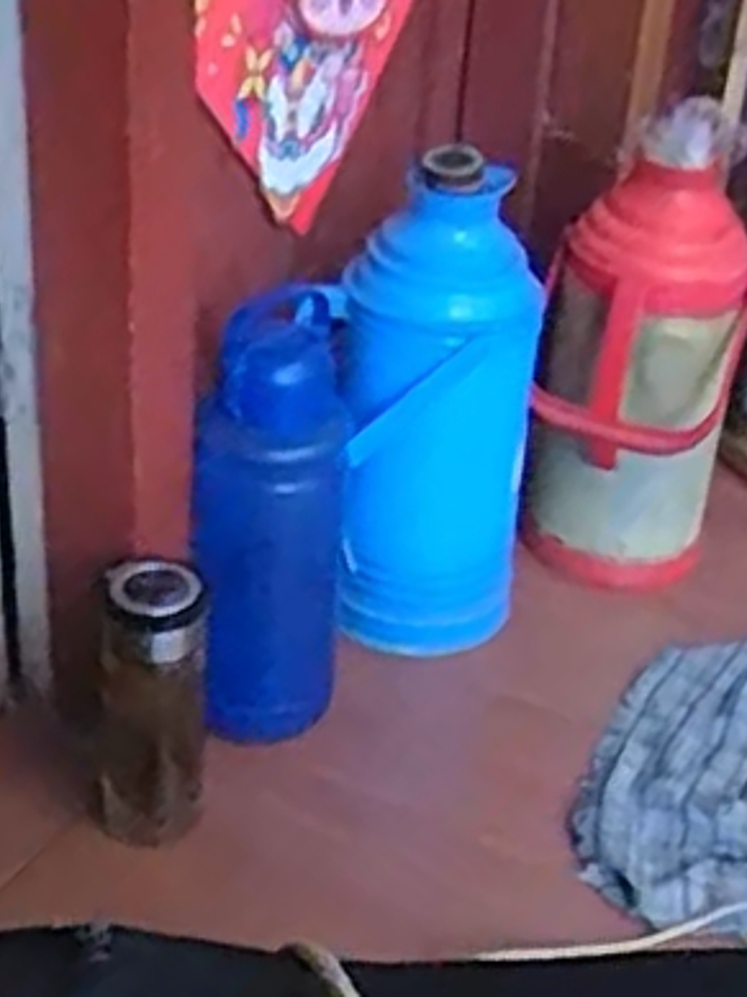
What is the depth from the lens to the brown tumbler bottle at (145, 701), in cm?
96.4
